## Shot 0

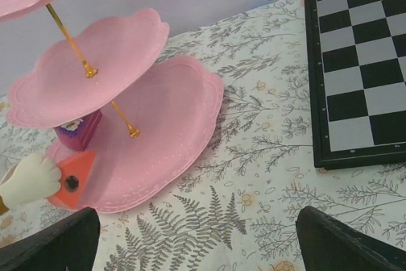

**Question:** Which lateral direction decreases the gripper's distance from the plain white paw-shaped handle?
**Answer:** Left.

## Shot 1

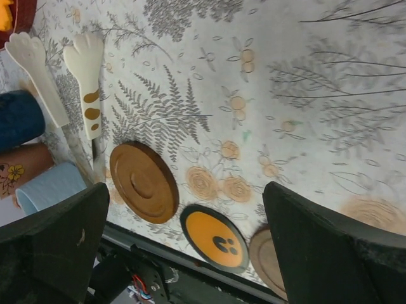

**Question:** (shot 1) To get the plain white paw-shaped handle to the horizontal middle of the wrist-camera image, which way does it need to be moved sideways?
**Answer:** Right.

